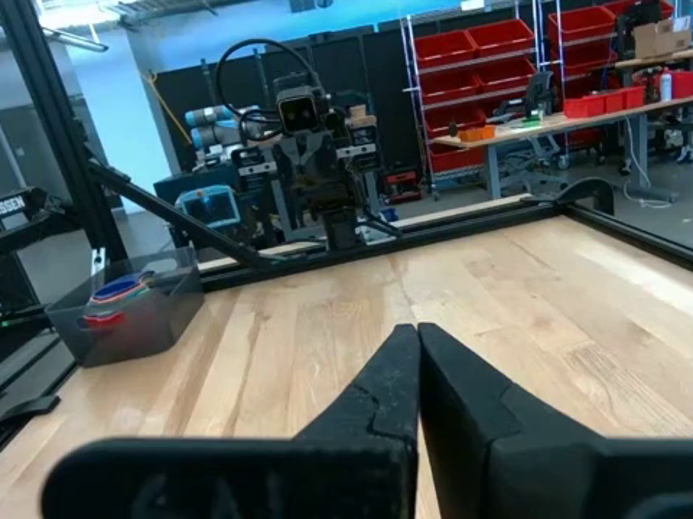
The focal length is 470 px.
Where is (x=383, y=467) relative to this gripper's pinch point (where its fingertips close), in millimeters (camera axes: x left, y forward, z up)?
(13, -73, 3)

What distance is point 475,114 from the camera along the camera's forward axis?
3163 millimetres

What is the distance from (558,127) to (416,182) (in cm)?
114.1

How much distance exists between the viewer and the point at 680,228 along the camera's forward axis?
8.188 feet

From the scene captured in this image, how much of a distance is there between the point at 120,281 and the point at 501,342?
454mm

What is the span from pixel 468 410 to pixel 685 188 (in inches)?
150.24

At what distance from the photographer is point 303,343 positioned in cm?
52.6

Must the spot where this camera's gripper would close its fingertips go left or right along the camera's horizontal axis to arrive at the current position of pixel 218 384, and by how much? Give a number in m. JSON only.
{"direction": "left", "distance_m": 0.144}

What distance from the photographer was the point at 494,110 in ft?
10.25

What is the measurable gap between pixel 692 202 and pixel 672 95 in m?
0.81

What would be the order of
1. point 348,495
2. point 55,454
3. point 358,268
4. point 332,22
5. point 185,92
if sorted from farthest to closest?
1. point 332,22
2. point 185,92
3. point 358,268
4. point 55,454
5. point 348,495

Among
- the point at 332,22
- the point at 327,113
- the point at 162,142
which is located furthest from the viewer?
the point at 162,142

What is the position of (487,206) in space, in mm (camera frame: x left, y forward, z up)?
(-251, 826, 94)

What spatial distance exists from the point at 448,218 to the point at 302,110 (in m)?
0.34

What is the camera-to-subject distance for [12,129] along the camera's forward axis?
350.8 centimetres

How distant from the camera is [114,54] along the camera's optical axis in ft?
12.24

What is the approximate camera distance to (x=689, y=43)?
2.44m

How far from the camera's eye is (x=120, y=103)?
12.462ft

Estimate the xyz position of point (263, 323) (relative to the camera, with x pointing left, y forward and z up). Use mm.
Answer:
(104, 599, -81)

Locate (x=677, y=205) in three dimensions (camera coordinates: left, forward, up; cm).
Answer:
(-207.3, 282.7, 33.9)

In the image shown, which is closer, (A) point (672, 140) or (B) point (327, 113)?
(B) point (327, 113)

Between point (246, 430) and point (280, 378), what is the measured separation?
0.07 meters

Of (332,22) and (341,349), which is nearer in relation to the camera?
(341,349)

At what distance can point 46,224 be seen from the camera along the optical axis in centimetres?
74.8

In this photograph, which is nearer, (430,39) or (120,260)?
(120,260)

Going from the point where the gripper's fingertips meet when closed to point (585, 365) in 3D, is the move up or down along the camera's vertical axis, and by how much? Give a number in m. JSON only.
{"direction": "down", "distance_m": 0.070}

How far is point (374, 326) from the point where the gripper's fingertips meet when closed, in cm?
42.4
